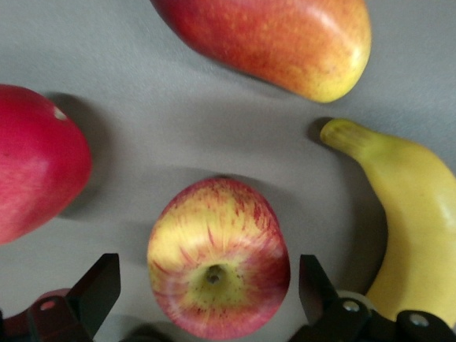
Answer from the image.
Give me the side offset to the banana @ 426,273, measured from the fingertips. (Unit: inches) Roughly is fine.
4in right to line up with the banana @ 426,273.
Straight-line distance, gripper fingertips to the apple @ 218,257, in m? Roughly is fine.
It measures 0.04m.
